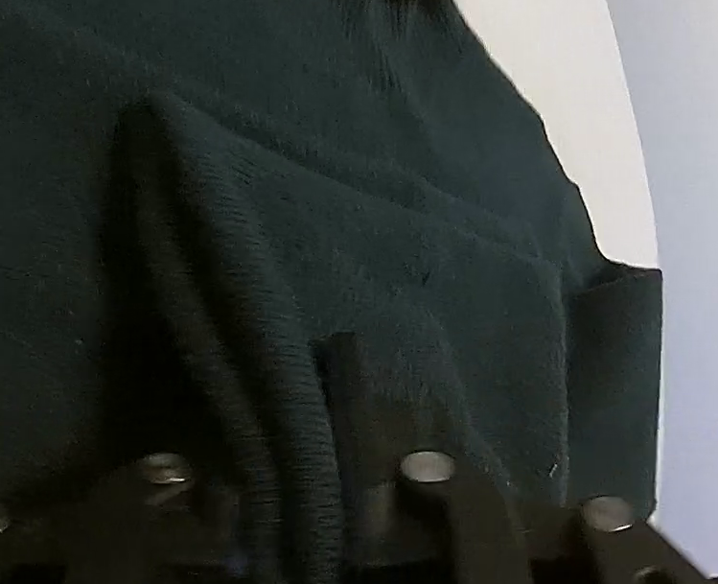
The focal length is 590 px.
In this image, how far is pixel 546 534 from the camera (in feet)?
0.256

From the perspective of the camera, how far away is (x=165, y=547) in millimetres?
72

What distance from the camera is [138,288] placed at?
0.110 metres

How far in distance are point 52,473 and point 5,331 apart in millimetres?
28

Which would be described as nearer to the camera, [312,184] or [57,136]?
[57,136]

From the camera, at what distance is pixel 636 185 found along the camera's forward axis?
614mm

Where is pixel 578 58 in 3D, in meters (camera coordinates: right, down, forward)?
(0.201, -0.201, 0.474)

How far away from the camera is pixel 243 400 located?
3.94 inches

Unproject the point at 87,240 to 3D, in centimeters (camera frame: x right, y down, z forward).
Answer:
(-5.1, -0.9, 10.3)

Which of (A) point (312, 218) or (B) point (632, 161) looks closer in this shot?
(A) point (312, 218)

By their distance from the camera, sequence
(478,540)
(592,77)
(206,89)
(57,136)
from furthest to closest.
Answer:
(592,77), (206,89), (57,136), (478,540)

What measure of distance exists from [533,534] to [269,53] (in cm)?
13.1

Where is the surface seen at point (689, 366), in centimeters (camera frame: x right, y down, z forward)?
(95.8, 24.2, 152.2)

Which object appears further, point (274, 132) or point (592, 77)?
point (592, 77)

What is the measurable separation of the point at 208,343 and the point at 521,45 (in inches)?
11.86

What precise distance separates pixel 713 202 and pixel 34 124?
5.619 feet

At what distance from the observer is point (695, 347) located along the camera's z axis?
1.507 metres

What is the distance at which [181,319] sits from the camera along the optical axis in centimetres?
10.6

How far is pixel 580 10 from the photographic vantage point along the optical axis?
0.537 metres

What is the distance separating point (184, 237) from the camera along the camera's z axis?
0.359ft

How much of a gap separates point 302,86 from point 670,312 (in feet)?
5.432

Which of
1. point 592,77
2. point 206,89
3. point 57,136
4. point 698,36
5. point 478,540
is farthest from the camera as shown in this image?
point 698,36

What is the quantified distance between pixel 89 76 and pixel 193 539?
87mm
